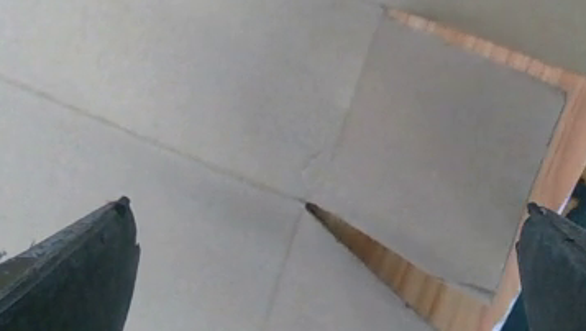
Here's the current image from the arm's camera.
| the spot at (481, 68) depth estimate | 17.8 centimetres |
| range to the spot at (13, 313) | 9.3 centimetres |
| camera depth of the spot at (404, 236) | 19.7 centimetres |
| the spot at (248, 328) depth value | 22.0 centimetres |
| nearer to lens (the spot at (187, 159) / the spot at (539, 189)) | The spot at (539, 189) |
